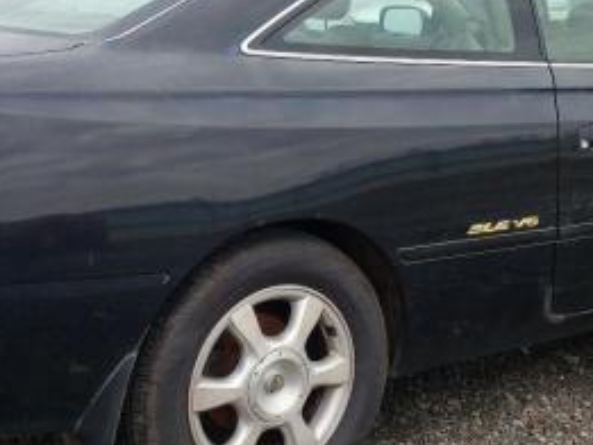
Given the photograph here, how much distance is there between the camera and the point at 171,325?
2357mm

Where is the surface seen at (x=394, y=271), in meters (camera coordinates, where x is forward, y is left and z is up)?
(2.70, -0.23, -0.12)

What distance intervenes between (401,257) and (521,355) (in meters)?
1.27

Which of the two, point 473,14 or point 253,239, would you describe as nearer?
point 253,239

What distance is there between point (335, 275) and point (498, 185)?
53cm

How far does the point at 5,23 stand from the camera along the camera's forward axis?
107 inches

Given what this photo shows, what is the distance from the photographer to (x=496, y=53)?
2.95 m

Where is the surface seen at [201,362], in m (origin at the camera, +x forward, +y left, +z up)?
(2.41, 0.20, -0.30)

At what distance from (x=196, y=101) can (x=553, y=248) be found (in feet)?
3.70

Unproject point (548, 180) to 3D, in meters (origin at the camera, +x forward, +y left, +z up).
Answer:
(2.93, -0.65, 0.11)

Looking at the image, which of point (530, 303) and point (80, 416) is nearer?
point (80, 416)

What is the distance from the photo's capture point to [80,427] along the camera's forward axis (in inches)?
91.0

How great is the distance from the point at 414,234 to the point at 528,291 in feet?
1.53

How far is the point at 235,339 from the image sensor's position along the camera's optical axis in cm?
249

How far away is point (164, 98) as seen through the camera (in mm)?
2325

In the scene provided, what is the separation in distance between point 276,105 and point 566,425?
1387 mm

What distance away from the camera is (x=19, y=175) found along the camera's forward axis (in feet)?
6.96

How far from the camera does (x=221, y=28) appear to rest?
250 centimetres

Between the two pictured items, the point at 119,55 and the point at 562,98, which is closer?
the point at 119,55

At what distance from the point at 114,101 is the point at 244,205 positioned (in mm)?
347

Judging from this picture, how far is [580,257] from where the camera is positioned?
10.0 feet
